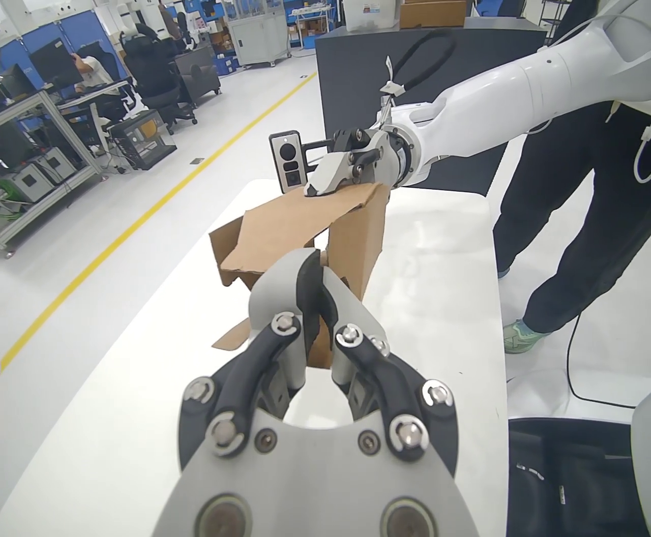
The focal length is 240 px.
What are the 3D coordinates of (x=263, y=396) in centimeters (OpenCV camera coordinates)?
(-1.7, 3.9, 7.4)

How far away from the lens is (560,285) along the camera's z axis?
732mm

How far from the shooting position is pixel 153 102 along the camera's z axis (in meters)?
2.884

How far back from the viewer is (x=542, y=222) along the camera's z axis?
800mm

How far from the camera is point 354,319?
3.84 inches

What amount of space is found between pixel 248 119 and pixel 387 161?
3.325 meters

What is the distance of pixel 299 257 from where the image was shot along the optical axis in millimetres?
112

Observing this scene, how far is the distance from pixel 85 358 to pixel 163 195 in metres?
1.415

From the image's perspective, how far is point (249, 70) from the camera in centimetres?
477.9

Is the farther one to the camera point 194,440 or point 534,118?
point 534,118

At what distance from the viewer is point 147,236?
170.0 centimetres

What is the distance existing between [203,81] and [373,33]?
3.952 m

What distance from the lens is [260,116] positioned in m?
2.931

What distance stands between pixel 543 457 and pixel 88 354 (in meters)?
1.833

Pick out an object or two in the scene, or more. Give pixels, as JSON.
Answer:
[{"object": "carton", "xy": [286, 229]}]

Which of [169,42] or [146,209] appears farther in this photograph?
[169,42]

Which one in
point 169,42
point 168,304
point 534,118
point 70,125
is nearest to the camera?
point 534,118

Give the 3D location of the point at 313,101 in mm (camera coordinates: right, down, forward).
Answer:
(-45, -2136, 3004)
